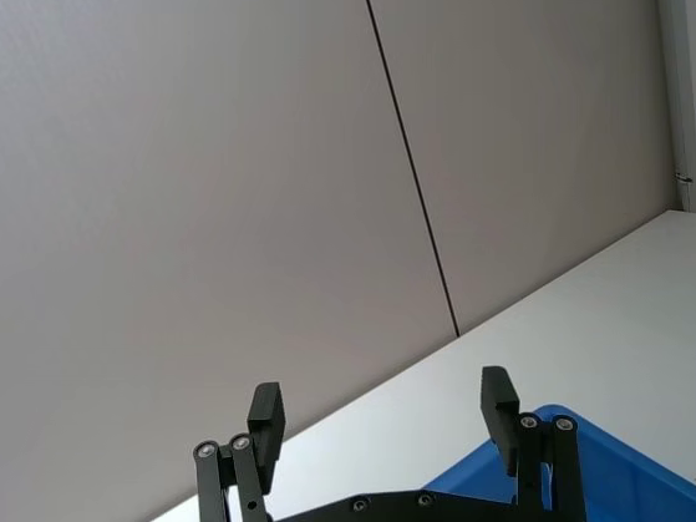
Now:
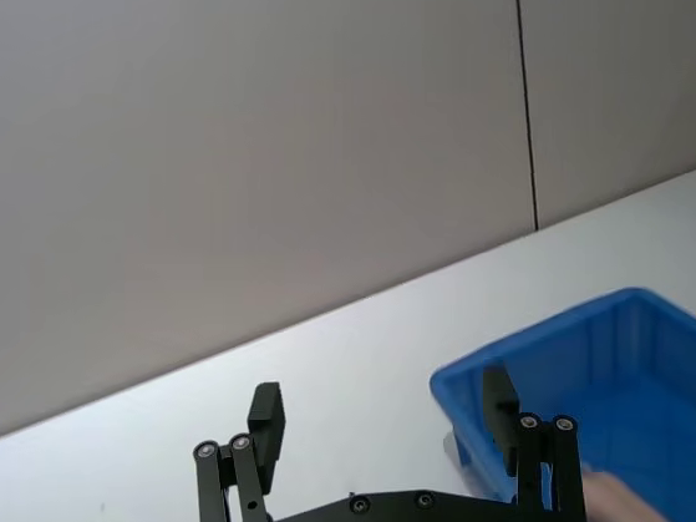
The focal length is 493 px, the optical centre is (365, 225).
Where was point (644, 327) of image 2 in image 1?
hidden
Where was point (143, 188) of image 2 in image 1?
[28, 366]
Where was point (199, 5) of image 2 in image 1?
[81, 171]
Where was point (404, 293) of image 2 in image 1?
[331, 428]
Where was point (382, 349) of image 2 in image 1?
[312, 502]
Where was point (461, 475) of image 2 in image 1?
out of view
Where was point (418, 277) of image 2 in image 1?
[346, 405]
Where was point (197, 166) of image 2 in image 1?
[90, 332]
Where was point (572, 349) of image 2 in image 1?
[499, 484]
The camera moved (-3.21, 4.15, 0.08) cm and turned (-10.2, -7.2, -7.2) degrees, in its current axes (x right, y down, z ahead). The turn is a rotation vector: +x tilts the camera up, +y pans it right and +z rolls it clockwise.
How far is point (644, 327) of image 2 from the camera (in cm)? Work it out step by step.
Same point in image 1: hidden, so can't triangulate
Estimated depth ~ 35.6 cm
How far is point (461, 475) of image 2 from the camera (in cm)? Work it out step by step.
Same point in image 1: out of view, so can't triangulate
Estimated depth ~ 33.7 cm
